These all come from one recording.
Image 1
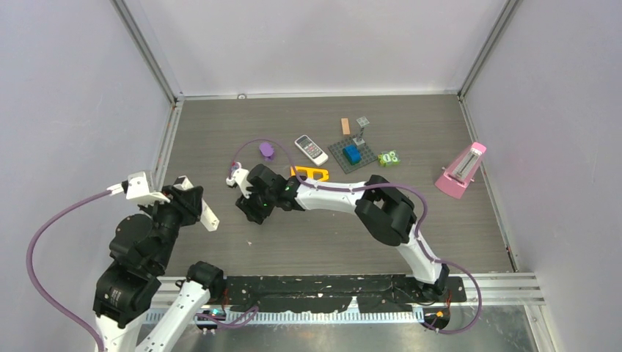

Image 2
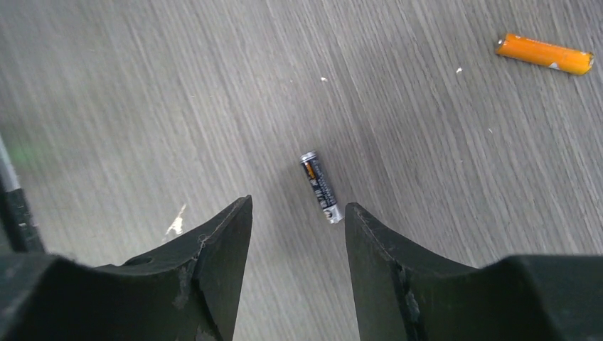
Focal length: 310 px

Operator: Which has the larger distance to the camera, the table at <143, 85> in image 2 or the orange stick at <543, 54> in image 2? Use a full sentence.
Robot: From the camera's viewpoint, the farther of the table at <143, 85> in image 2 and the orange stick at <543, 54> in image 2 is the table.
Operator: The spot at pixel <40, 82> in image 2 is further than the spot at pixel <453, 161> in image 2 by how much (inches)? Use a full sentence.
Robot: How much farther the spot at pixel <40, 82> in image 2 is than the spot at pixel <453, 161> in image 2 from the camera: 1.2 inches.
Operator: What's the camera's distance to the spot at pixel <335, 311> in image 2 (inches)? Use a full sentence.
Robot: The spot at pixel <335, 311> in image 2 lies at roughly 7.3 inches from the camera.
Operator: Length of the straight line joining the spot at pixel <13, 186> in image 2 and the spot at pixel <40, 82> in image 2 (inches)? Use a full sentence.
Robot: Taking depth into account, the spot at pixel <13, 186> in image 2 and the spot at pixel <40, 82> in image 2 are 2.9 inches apart.
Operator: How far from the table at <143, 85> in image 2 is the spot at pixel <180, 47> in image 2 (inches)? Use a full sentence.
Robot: distance from the spot at pixel <180, 47> in image 2 to the table at <143, 85> in image 2 is roughly 1.3 inches
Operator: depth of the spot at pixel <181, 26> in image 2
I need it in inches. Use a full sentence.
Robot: From the lens, the spot at pixel <181, 26> in image 2 is about 7.2 inches away.
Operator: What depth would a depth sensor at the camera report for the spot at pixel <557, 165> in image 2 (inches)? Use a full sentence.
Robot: From the lens, the spot at pixel <557, 165> in image 2 is about 6.4 inches away.
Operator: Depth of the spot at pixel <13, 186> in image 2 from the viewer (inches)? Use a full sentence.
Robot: The camera sees the spot at pixel <13, 186> in image 2 at a depth of 8.2 inches.
